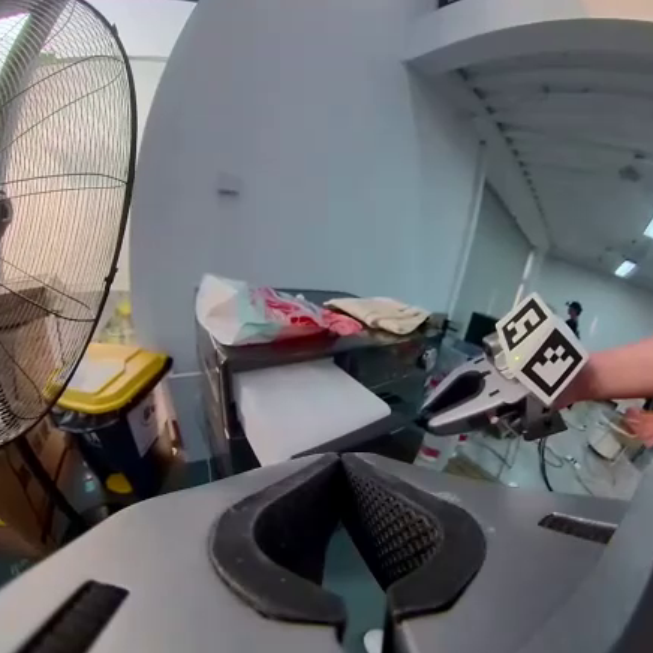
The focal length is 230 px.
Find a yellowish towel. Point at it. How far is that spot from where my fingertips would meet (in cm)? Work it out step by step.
Where the fingertips would meet: pixel (348, 447), depth ≈ 11.0 cm
Yellowish towel: pixel (382, 313), depth ≈ 53.1 cm
Ahead = object depth − fingertip depth = 53.1 − 11.0 = 42.1 cm
Right of the fingertips ≈ 11.2 cm
Down from the fingertips ≈ -12.4 cm
Distance = √(ahead² + right² + down²) = √(42.1² + 11.2² + (-12.4)²) = 45.3 cm
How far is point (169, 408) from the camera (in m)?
0.829
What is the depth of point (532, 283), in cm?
395.9
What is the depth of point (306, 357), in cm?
35.4
